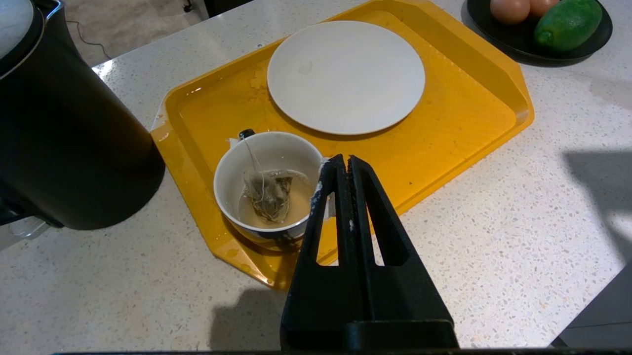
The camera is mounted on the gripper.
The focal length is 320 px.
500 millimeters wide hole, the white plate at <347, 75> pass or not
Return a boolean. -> true
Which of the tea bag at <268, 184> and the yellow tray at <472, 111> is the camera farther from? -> the yellow tray
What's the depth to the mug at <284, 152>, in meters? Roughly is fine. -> about 0.29 meters
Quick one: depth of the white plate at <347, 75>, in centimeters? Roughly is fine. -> about 43 centimeters
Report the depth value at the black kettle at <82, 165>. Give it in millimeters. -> about 273 millimeters
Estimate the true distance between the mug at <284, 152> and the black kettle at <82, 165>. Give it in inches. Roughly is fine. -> about 7 inches
